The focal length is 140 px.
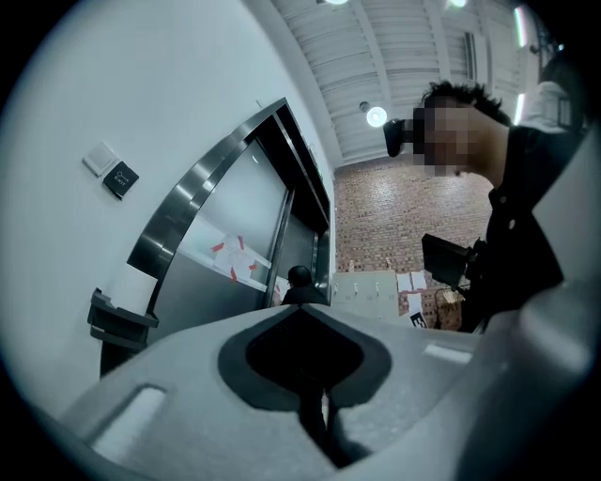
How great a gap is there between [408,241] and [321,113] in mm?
3817

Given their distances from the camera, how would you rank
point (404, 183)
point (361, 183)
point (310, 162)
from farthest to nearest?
1. point (361, 183)
2. point (404, 183)
3. point (310, 162)

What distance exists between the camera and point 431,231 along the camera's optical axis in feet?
6.963

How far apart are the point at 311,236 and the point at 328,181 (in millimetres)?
2036

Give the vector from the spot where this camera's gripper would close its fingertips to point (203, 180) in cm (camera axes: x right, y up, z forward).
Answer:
(-39.9, 28.6, 36.9)

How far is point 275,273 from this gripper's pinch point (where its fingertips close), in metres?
1.061

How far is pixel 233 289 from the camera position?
80.5 centimetres

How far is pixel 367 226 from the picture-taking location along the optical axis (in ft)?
9.129

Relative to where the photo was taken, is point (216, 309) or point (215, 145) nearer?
point (215, 145)

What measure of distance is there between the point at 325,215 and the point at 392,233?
4.686 feet

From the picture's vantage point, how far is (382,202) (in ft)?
9.659

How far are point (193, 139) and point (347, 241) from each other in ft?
9.092

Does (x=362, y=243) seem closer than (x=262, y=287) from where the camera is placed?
No

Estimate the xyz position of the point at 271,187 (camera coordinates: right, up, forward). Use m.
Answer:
(-0.295, 0.522, 1.371)

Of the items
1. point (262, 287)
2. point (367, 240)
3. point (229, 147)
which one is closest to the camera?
point (229, 147)

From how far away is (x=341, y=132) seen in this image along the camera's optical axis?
11.933 ft

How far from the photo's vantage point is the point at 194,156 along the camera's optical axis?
18.73 inches

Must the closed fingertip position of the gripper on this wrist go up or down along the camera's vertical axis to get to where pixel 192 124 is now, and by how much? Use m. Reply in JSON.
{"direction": "up", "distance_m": 0.585}

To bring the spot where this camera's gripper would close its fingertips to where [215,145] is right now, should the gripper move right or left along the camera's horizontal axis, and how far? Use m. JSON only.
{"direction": "left", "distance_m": 0.409}

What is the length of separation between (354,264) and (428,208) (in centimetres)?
205.6

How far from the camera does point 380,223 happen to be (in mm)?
2693

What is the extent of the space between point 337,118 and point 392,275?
430.7 cm

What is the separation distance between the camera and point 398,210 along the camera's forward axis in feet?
8.719

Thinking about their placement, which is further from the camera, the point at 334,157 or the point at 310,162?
the point at 334,157

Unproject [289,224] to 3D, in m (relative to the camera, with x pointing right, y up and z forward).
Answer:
(-0.132, 0.173, 1.626)

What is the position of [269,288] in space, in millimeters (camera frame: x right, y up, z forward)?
(-243, -391, 1061)

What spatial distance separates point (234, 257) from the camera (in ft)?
2.802
